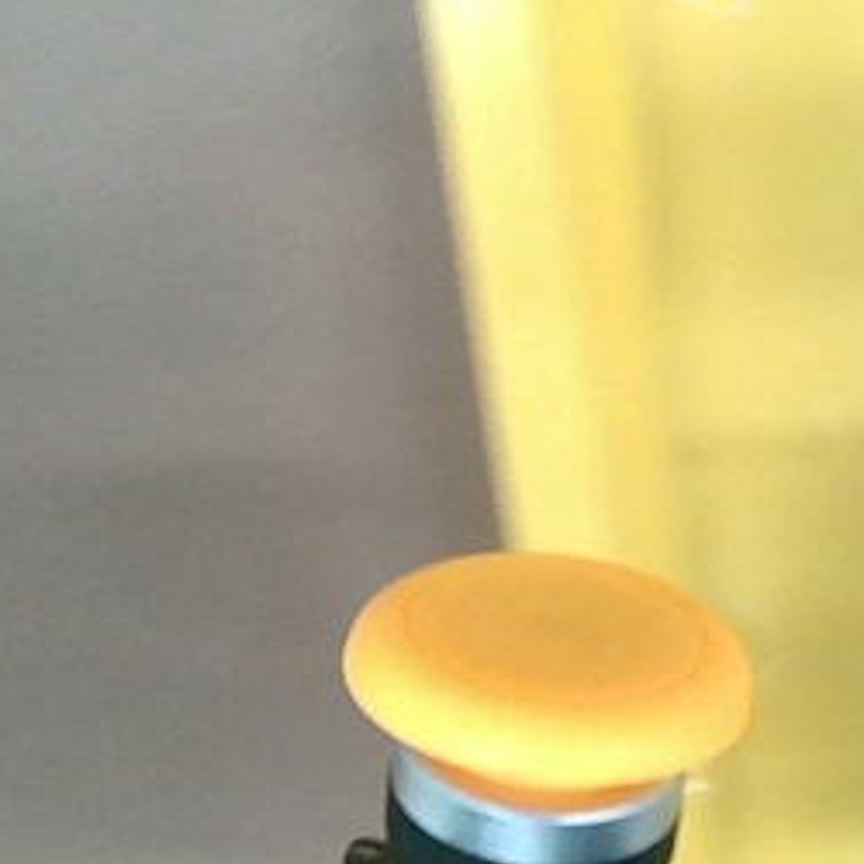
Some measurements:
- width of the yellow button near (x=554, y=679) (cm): 4
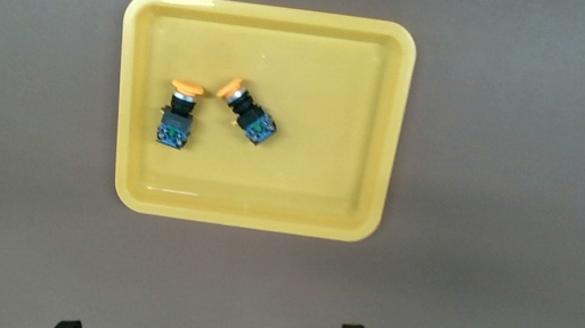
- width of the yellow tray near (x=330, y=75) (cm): 33
